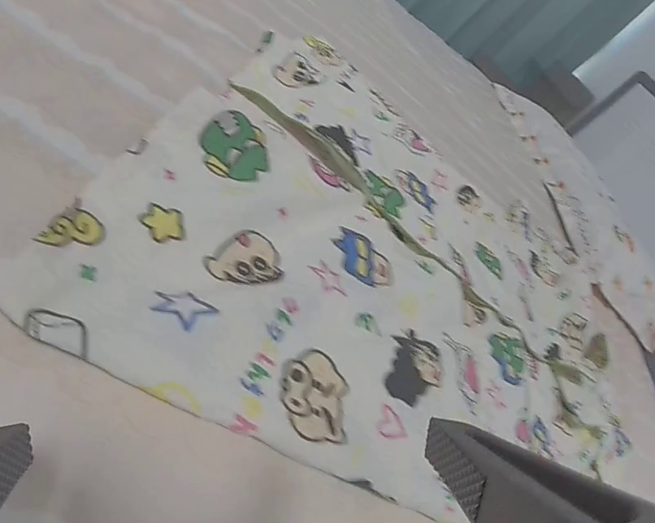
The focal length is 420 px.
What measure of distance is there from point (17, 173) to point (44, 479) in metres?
0.131

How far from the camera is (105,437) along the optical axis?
13.5 cm

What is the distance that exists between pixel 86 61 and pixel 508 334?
0.420 metres

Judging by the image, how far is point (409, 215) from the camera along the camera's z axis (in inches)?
15.01

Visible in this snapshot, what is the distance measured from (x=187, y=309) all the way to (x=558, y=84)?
1825 millimetres

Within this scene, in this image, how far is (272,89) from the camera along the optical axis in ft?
1.086

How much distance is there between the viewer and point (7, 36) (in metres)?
0.181

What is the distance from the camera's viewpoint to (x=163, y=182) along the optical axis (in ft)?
0.671

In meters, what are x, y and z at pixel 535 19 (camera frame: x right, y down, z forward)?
(0.889, -0.941, 1.512)

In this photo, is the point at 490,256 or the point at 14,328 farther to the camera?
the point at 490,256

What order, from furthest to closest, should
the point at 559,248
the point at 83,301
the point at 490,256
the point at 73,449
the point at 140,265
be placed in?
the point at 559,248 → the point at 490,256 → the point at 140,265 → the point at 83,301 → the point at 73,449

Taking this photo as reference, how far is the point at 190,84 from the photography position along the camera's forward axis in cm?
27.4

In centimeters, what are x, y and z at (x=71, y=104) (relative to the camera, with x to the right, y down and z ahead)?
(-13.8, -8.7, 19.3)

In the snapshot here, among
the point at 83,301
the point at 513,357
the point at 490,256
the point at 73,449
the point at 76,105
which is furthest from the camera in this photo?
the point at 490,256

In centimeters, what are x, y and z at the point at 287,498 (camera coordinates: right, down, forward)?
(-1.4, 10.5, 17.4)

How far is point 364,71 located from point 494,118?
0.593m

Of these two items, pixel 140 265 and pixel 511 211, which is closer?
pixel 140 265

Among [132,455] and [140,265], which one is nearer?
[132,455]

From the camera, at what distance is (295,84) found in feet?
1.173

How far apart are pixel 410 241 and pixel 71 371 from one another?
0.935 ft

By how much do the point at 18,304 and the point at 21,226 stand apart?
36 millimetres

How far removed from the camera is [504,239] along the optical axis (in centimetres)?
52.8

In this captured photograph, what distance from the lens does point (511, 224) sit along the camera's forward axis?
0.582 m
